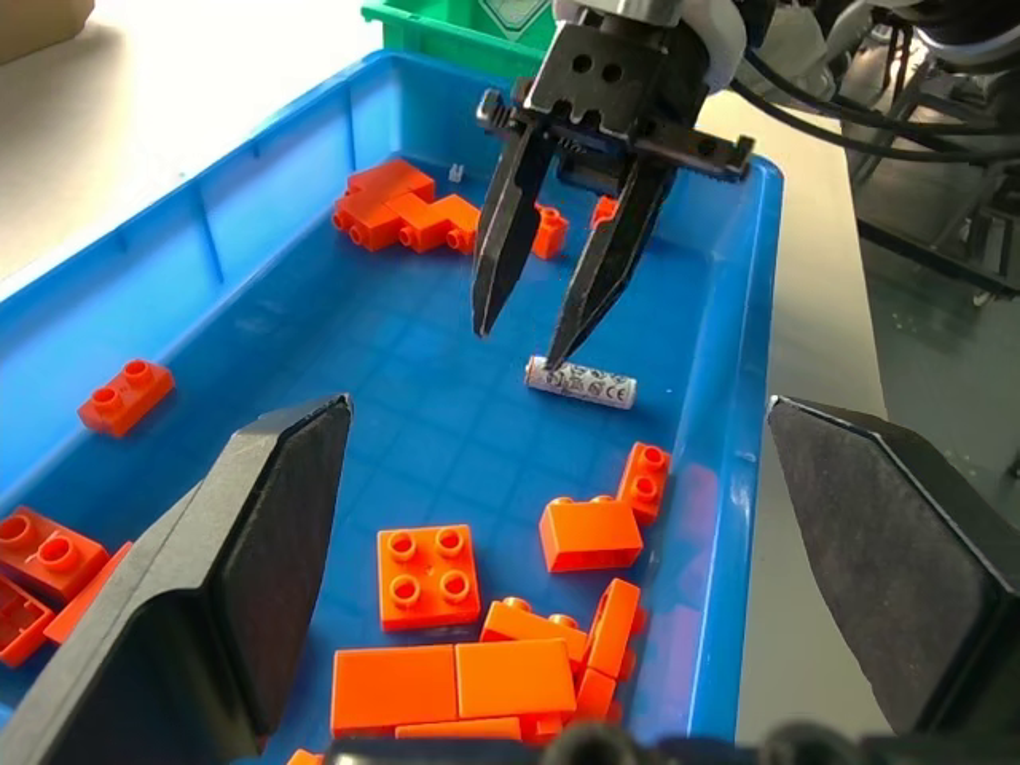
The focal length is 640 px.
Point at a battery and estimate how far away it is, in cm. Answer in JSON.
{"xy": [596, 386], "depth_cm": 25.2}
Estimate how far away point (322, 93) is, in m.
0.295
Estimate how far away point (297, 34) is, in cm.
49.0
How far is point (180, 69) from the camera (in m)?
0.426
